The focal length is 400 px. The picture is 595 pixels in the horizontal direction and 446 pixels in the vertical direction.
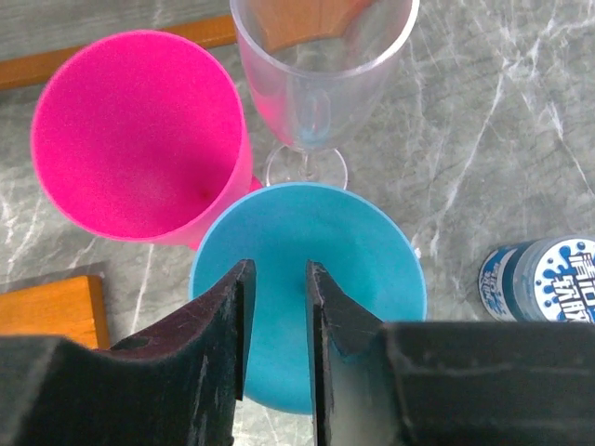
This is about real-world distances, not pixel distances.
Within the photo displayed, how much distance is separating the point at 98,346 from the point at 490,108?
34.9cm

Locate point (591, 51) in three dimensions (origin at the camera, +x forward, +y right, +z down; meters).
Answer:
(0.331, 0.244, -0.142)

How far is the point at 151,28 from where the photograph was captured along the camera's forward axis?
0.333m

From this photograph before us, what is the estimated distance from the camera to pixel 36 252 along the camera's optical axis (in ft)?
1.019

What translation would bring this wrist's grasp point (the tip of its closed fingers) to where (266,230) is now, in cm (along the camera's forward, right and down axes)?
(1.1, -0.6, -1.5)

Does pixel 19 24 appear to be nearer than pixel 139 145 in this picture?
No

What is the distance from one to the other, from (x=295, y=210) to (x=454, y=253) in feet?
0.642

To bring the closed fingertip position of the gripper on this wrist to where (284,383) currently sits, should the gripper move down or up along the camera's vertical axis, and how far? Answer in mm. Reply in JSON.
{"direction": "down", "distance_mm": 43}

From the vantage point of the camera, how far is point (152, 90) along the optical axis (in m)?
0.185

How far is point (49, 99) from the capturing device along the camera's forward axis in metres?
0.155

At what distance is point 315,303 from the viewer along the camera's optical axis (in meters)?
0.102

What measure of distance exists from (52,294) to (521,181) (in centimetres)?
36.2

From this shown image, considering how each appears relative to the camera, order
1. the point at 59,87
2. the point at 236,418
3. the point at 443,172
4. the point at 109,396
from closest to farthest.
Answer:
the point at 109,396, the point at 59,87, the point at 236,418, the point at 443,172

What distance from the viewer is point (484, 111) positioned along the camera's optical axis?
0.324m

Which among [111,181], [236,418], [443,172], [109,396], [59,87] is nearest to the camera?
[109,396]

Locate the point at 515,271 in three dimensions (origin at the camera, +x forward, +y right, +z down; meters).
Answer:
(0.255, 0.138, 0.031)

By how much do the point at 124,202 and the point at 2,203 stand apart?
0.624 ft

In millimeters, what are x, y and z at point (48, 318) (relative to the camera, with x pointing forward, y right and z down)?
(283, -176, 68)

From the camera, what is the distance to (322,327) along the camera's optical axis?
0.089m

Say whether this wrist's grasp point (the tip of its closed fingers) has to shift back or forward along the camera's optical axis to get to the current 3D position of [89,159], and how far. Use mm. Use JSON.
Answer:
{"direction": "forward", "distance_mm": 29}

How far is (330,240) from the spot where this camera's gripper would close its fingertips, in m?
0.028

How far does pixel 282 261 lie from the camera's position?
167 mm

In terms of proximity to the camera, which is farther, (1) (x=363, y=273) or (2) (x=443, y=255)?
(2) (x=443, y=255)

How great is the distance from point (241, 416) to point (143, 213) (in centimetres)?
17.4

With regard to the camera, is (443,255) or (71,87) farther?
(443,255)

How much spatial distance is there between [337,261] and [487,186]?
7.99 inches

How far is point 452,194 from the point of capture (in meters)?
0.315
